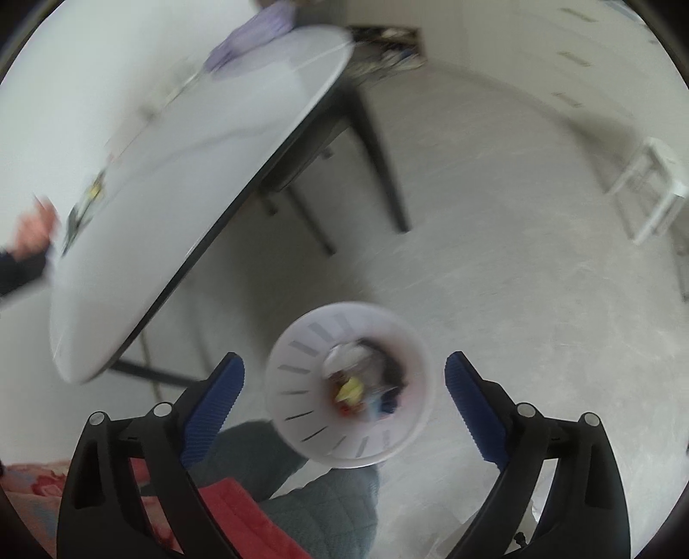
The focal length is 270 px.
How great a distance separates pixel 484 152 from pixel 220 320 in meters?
1.480

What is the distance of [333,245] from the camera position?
1074 millimetres

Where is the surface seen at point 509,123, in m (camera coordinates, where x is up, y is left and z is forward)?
(0.889, -0.915, 1.055)

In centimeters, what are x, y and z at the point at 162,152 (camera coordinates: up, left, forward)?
(26.0, 35.9, 38.8)

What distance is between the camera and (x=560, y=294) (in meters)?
0.726

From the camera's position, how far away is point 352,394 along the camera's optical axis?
1.556 feet

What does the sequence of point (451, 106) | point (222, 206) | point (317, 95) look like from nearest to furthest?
point (222, 206)
point (317, 95)
point (451, 106)

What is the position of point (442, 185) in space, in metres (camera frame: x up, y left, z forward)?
(0.419, -0.423, 1.029)

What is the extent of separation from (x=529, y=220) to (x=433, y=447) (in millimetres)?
920

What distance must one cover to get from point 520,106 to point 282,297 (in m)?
1.752

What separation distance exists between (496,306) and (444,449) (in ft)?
1.654

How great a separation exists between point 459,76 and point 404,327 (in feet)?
6.378

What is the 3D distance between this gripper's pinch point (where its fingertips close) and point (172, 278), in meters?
0.201

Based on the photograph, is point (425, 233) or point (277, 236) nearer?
point (425, 233)

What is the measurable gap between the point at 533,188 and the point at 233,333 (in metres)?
1.475

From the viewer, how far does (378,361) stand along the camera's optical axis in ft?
1.666

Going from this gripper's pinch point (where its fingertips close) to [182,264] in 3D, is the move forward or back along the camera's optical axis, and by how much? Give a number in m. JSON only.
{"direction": "forward", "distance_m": 0.098}

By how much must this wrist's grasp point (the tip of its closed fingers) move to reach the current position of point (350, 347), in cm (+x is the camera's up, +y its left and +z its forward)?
(-9.1, -1.2, 39.3)

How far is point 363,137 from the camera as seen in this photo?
23.33 inches

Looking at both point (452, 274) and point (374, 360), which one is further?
point (452, 274)

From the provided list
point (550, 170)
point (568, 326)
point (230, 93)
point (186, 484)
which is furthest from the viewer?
point (550, 170)

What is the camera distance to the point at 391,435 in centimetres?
38.4

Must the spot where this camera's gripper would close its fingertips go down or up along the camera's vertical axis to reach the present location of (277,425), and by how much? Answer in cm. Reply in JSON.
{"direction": "down", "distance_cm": 17.7}

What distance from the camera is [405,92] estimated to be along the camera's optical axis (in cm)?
136.3

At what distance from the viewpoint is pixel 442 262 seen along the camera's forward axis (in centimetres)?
91.3

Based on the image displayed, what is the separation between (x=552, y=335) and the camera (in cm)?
69.2
